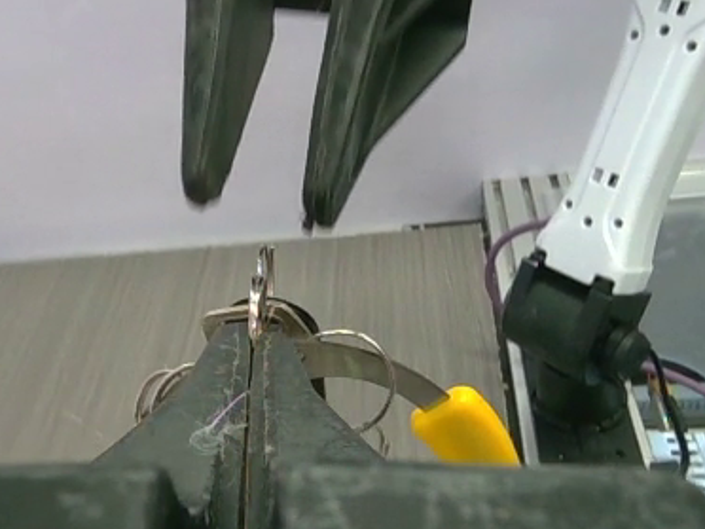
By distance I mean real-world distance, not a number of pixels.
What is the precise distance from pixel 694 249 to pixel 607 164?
297mm

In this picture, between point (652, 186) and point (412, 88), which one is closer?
point (412, 88)

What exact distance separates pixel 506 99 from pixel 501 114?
0.057ft

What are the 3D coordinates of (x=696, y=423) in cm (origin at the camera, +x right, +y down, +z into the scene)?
(25.2, 11.8, 58.3)

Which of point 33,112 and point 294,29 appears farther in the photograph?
point 33,112

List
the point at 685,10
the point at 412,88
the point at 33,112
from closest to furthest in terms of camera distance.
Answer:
the point at 412,88 → the point at 685,10 → the point at 33,112

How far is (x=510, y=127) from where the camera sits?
0.794 metres

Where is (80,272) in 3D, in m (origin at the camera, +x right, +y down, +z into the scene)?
(-0.316, 0.009, 0.830)

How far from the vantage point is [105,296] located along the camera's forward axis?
2.582ft

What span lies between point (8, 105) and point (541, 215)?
0.585 metres

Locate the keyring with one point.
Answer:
[260, 281]

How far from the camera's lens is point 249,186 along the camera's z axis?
0.839 m

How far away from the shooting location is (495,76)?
2.478ft

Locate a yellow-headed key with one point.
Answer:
[469, 425]

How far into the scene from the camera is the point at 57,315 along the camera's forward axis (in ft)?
2.544

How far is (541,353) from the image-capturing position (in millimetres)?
522

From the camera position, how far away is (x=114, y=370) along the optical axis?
701 millimetres

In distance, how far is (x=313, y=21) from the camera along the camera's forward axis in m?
0.713

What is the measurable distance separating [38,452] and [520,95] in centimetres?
57.6
